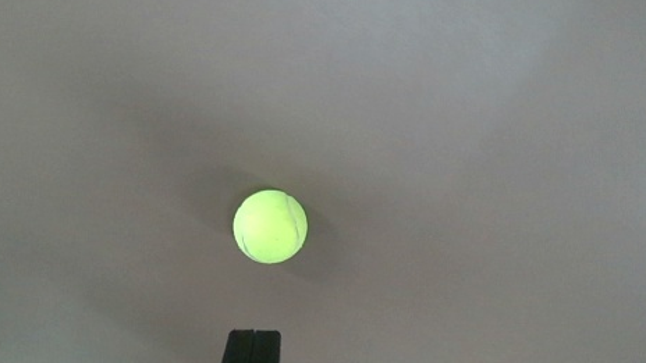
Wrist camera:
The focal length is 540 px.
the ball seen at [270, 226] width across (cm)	6.9
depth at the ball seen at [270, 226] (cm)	48.5
